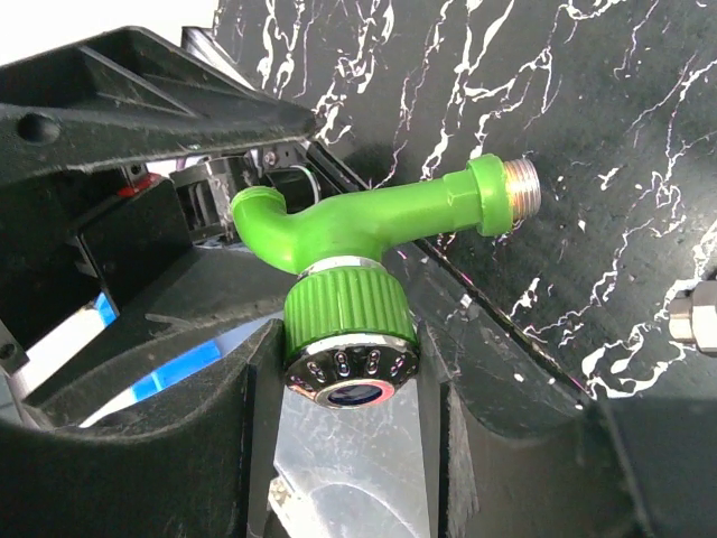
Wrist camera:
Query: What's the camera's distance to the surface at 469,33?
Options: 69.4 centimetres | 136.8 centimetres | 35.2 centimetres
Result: 35.2 centimetres
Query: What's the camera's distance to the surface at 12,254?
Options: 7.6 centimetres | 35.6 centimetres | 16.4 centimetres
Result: 16.4 centimetres
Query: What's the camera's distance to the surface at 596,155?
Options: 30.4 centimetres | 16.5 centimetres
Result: 30.4 centimetres
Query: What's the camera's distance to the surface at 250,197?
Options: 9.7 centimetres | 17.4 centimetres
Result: 17.4 centimetres
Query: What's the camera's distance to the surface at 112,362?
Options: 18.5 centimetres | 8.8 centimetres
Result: 18.5 centimetres
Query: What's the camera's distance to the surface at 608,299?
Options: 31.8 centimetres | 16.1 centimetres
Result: 31.8 centimetres
